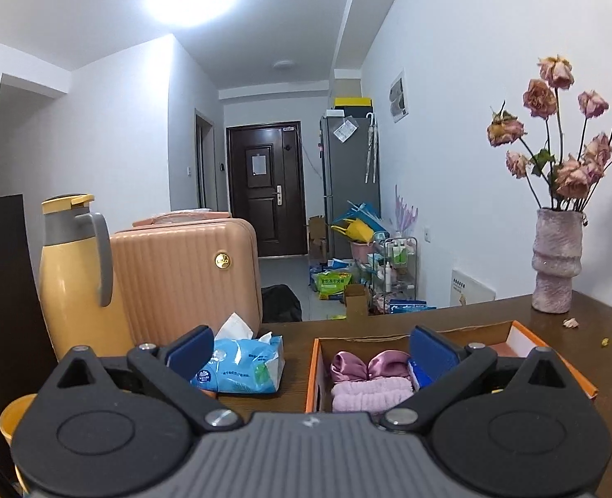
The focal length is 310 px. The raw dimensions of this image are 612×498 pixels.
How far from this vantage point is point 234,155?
4624mm

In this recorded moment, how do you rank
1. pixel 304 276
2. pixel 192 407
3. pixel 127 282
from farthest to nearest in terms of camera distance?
pixel 304 276 → pixel 127 282 → pixel 192 407

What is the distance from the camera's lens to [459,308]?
648 millimetres

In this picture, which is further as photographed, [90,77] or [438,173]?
[90,77]

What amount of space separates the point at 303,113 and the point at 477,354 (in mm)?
4923

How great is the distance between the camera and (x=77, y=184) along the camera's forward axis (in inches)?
96.69

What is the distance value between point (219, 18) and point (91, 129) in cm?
165.0

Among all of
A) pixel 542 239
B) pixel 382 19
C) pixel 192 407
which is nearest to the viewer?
pixel 192 407

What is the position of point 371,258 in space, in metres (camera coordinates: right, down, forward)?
(0.526, 0.077, 2.450)

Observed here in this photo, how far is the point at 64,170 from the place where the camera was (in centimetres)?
242.3

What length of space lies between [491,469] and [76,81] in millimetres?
3871

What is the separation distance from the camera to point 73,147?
2394mm

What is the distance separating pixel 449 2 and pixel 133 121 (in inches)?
106.10

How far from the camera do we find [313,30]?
8.522 feet

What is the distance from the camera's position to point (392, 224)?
264.6 centimetres

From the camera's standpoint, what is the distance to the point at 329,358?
1.418 feet

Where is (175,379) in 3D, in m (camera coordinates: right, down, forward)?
(-0.036, 0.035, 0.073)

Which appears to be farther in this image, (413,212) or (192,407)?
(413,212)

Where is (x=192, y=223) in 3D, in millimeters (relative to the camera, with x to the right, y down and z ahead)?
(-199, -45, 517)

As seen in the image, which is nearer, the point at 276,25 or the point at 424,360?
the point at 424,360

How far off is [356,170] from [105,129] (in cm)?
257.5

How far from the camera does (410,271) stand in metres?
2.130

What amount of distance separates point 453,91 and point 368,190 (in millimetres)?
1762
